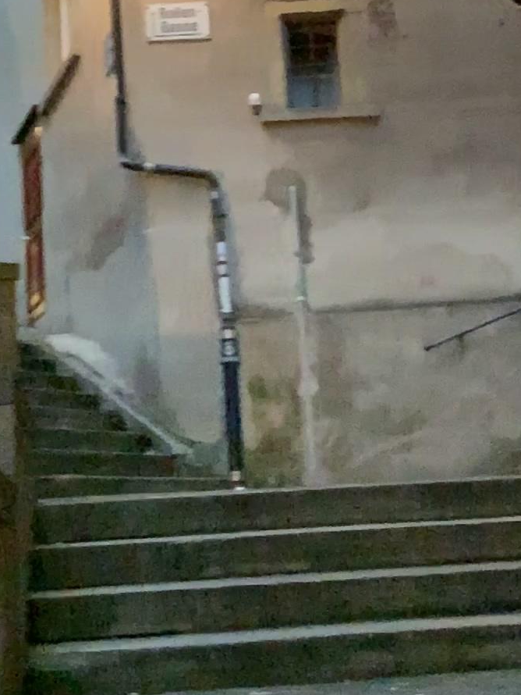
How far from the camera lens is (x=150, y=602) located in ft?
14.1

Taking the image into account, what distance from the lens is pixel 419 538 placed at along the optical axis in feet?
15.2

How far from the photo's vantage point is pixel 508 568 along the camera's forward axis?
14.4 feet

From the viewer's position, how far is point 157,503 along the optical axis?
4909 mm

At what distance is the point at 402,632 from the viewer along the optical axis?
403cm
